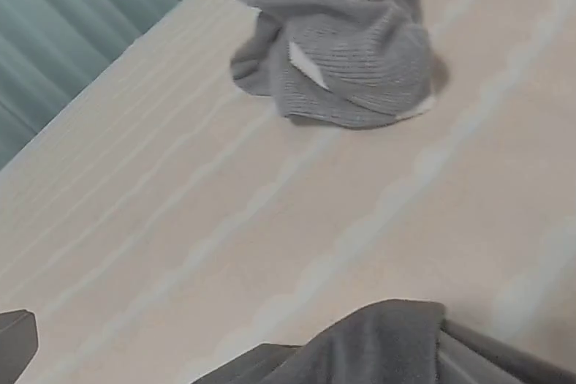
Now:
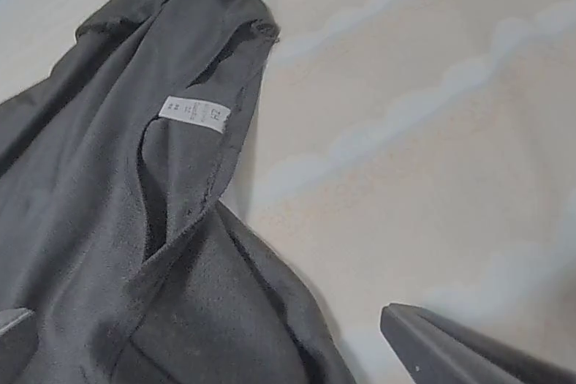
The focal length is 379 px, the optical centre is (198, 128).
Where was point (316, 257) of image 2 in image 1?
out of view
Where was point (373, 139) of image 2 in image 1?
out of view
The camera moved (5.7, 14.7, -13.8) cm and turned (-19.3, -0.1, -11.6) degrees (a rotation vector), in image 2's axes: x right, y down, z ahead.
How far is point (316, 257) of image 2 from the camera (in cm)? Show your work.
Same point in image 1: out of view, so can't triangulate
Estimated depth ~ 12.7 cm
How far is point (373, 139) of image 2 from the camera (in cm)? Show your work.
Same point in image 1: out of view, so can't triangulate
Estimated depth ~ 14.3 cm
